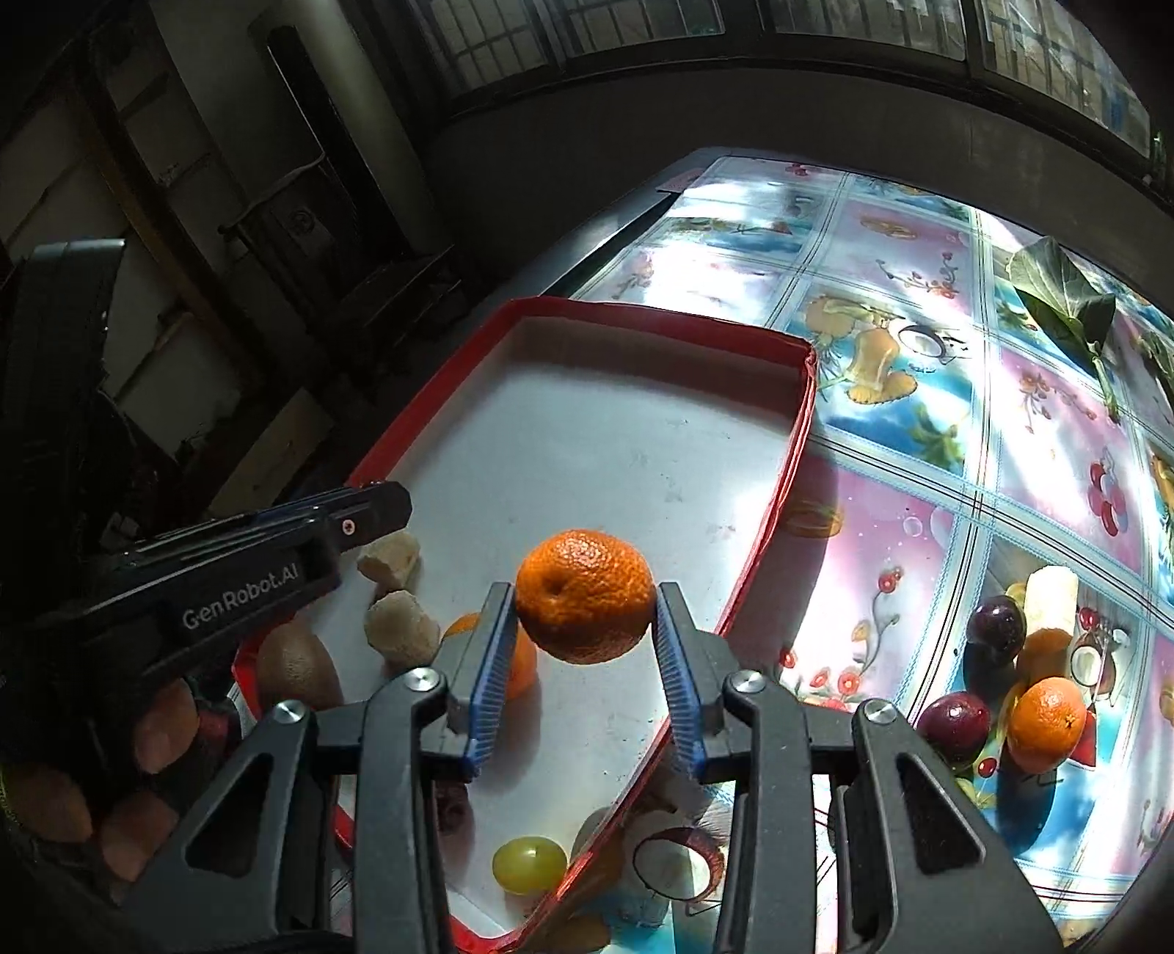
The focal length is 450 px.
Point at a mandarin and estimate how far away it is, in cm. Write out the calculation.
Position in the image: (585, 595)
Endpoints: (515, 597), (655, 597)
Size in pixels = 655 - 515 = 140 px
True size ≈ 3.7 cm
Depth = focal length × true size / size in pixels = 450 × 3.7 / 140 = 11.9 cm
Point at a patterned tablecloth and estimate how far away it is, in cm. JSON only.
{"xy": [918, 558], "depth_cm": 14.8}
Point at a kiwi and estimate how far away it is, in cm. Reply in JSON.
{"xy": [294, 661], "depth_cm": 16.2}
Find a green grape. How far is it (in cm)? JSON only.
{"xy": [529, 867], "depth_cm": 10.8}
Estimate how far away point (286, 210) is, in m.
1.038
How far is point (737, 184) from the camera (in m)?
0.365
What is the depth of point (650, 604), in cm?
11.4
